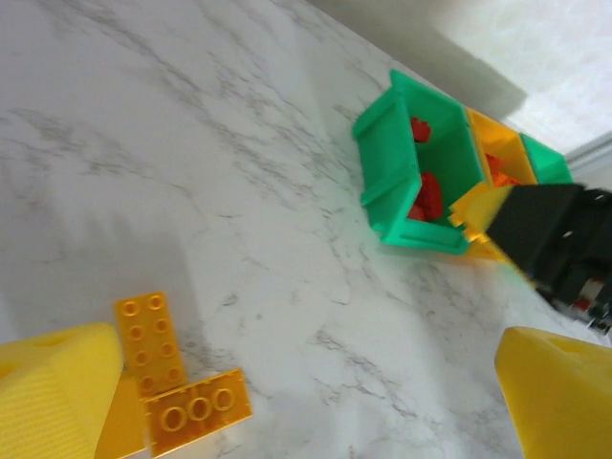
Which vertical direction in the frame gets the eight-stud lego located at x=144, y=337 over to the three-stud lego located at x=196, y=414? down
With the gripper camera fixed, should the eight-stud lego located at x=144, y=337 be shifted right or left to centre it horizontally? right
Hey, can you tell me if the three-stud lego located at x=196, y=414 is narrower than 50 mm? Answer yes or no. yes
